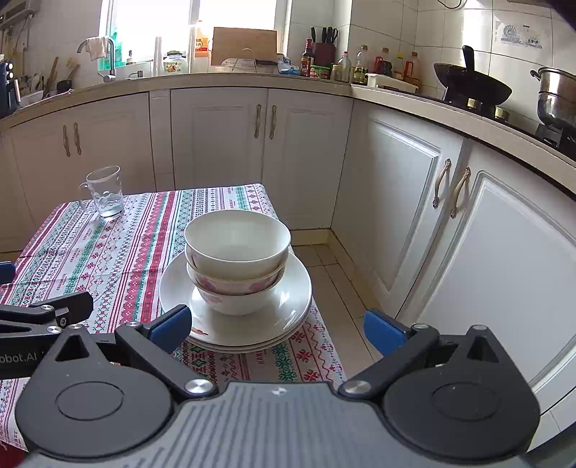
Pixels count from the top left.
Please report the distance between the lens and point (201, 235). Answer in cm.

roughly 29.0 centimetres

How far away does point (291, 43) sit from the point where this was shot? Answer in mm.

roughly 1180 millimetres

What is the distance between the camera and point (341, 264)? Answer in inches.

roughly 51.4 inches

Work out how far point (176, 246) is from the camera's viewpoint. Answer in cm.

roughly 43.5 centimetres

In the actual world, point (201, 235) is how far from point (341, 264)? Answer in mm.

roughly 1094 millimetres

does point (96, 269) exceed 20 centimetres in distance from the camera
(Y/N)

Y

